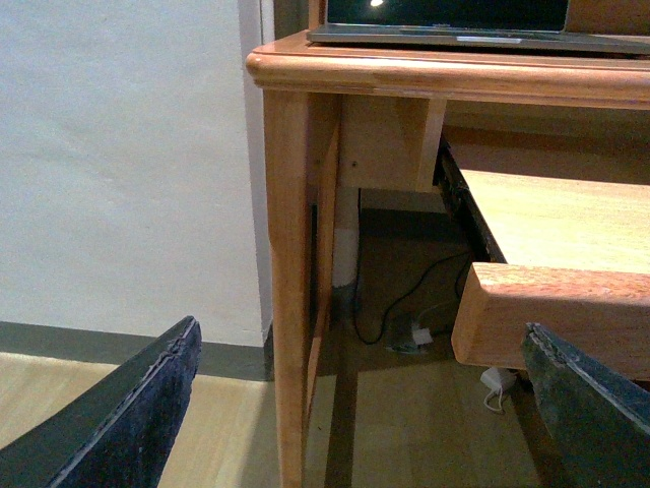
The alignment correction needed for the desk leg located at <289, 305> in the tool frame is 0.045 meters left and 0.198 meters down.
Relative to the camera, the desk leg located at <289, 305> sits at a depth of 0.432 meters.
